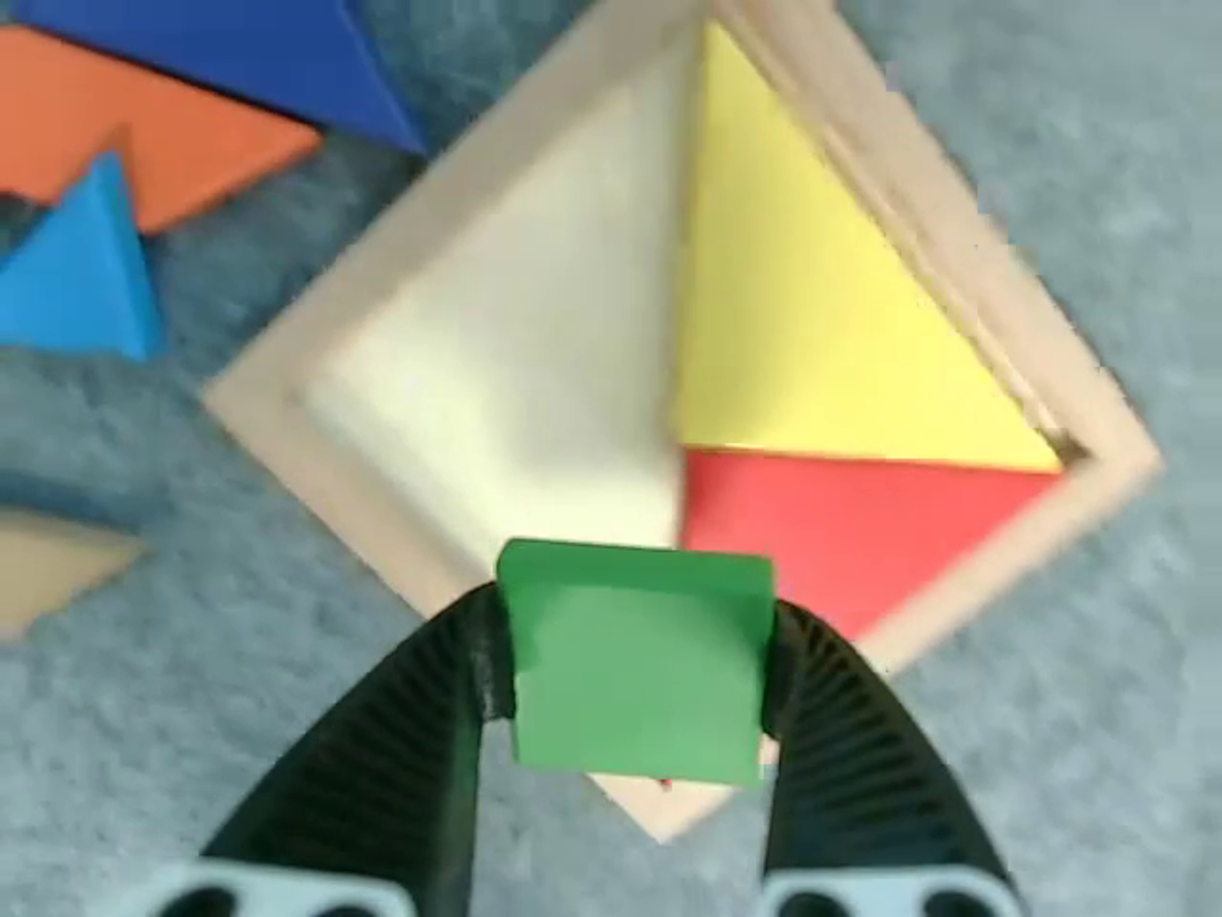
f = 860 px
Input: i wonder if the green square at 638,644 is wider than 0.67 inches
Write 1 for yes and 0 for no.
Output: 1
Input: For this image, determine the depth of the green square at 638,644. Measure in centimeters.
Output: 11.3 centimeters
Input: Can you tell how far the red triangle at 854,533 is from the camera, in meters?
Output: 0.155 meters
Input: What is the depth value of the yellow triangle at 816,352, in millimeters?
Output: 147 millimeters
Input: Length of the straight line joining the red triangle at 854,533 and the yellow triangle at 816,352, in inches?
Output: 1.3 inches
